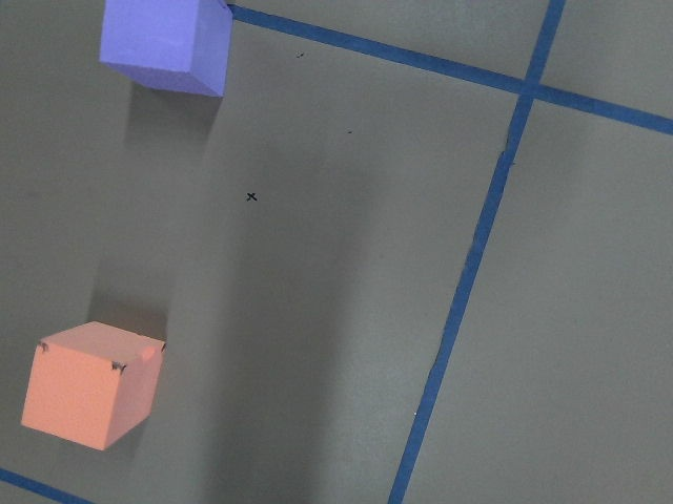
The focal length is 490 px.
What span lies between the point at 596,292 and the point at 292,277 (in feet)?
0.705

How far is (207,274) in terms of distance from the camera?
363mm

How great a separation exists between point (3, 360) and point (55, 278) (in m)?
0.081

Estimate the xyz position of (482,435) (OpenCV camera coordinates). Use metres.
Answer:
(0.106, 0.135, 0.352)

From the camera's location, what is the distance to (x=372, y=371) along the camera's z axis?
0.356 metres

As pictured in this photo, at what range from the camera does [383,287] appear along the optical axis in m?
0.352

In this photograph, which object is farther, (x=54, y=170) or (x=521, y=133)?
(x=54, y=170)

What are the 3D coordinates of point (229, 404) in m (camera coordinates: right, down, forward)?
(-0.081, 0.117, 0.368)

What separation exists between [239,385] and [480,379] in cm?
17.8

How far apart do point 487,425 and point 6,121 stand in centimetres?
42.7

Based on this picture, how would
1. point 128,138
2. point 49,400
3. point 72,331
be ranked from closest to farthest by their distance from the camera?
point 49,400, point 72,331, point 128,138

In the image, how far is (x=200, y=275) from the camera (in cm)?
36.3

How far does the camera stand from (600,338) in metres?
0.340

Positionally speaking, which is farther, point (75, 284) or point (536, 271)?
point (75, 284)

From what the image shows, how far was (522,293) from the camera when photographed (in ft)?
1.126

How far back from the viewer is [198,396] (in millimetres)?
369

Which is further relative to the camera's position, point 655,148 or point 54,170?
point 54,170

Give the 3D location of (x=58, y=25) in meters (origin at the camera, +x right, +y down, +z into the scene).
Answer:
(-0.208, -0.168, 0.361)

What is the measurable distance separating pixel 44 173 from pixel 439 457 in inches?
14.37

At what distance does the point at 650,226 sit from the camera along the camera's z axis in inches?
13.08

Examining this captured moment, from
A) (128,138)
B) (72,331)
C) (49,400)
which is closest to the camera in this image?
(49,400)

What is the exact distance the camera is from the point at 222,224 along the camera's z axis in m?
0.359

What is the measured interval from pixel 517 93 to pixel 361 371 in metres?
0.226
